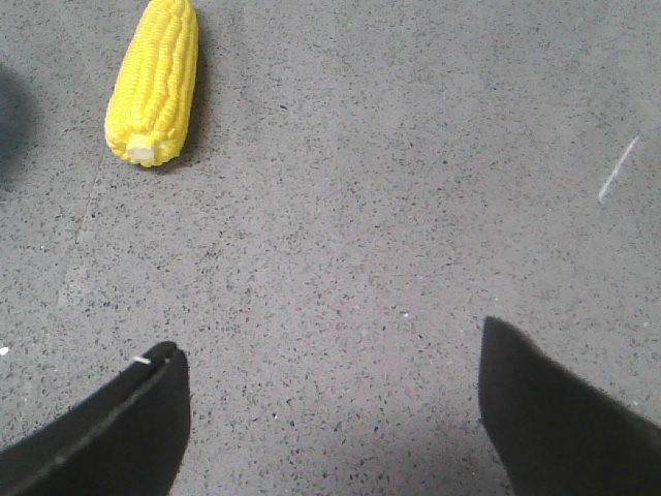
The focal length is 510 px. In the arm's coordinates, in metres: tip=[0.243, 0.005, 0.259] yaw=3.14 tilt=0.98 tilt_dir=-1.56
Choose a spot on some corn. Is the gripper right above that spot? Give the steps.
Corn: pixel (155, 78)
Going straight down, the gripper lands at: (349, 493)
Error right in the image ≈ -0.117 m
Error up in the image ≈ 0.237 m
Image right, in the arm's axes = (cos(yaw), sin(yaw)) = (cos(3.14), sin(3.14)) = (-1.000, 0.002)
Image up, in the arm's axes = (-sin(yaw), cos(yaw)) = (-0.002, -1.000)
Move = error right × image right + error up × image up = -0.117 × (-1.000, 0.002) + 0.237 × (-0.002, -1.000) = (0.117, -0.237) m
Target = tip + move = (0.243, 0.005) + (0.117, -0.237) = (0.360, -0.232) m
Distance to move = √(0.117² + (-0.237)²) = 0.264 m
Lined up (within 0.02 m)? 0.264 ≥ 0.02, so no
